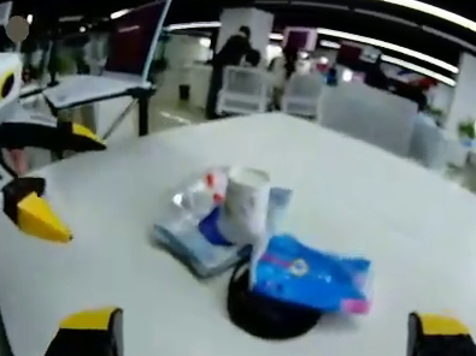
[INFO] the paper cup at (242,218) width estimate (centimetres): 5.5
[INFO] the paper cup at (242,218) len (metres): 0.096
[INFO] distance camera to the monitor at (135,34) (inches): 21.8
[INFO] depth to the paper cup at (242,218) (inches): 12.2
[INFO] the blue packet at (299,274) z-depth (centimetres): 25.9
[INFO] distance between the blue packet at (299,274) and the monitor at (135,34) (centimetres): 74.9
